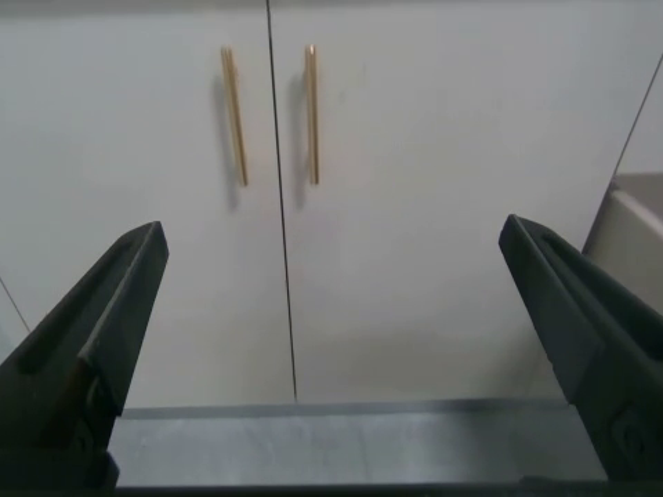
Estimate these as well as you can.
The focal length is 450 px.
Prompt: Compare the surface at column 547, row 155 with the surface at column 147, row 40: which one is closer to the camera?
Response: the surface at column 147, row 40

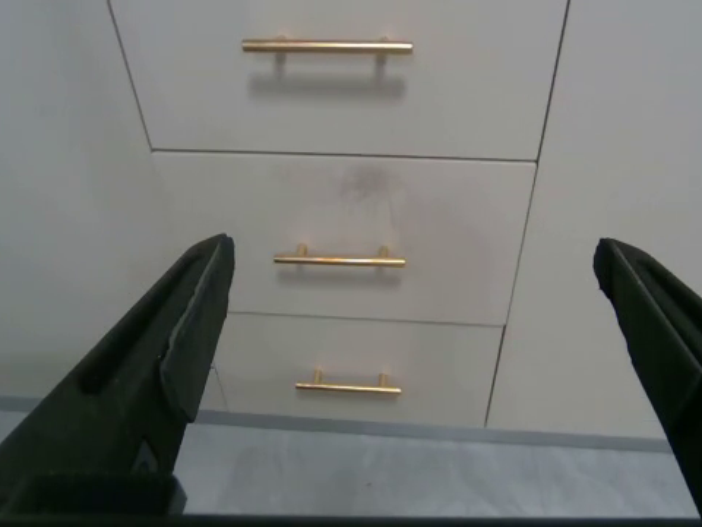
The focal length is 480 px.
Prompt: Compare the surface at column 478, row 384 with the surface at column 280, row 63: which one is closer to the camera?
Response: the surface at column 280, row 63

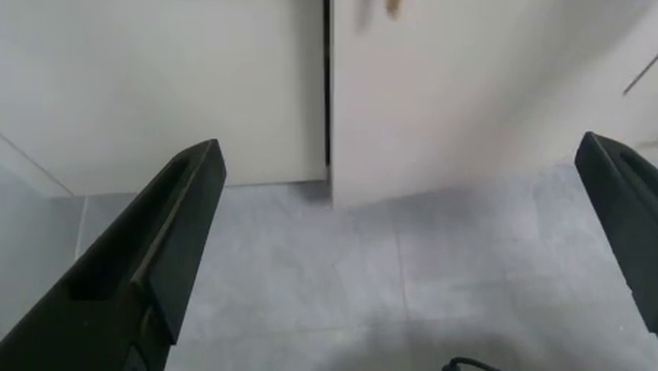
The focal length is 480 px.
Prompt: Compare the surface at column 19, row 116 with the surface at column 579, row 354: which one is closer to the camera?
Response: the surface at column 19, row 116

